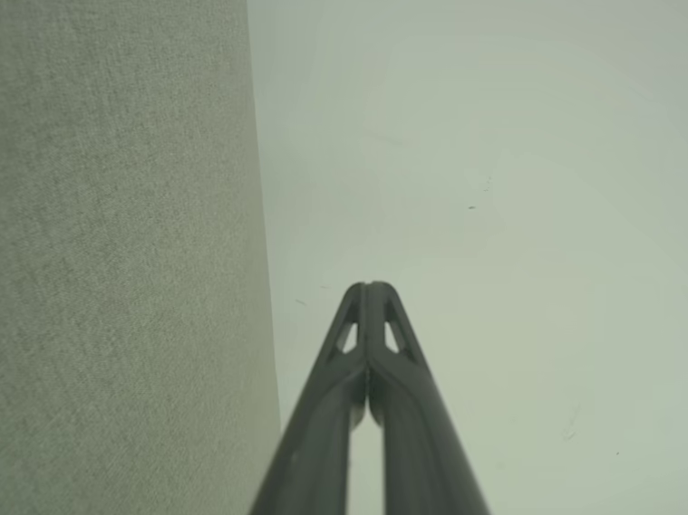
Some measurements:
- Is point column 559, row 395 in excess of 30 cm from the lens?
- Yes
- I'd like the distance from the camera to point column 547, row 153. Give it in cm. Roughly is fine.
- 51 cm
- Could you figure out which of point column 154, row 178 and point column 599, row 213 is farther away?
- Point column 599, row 213
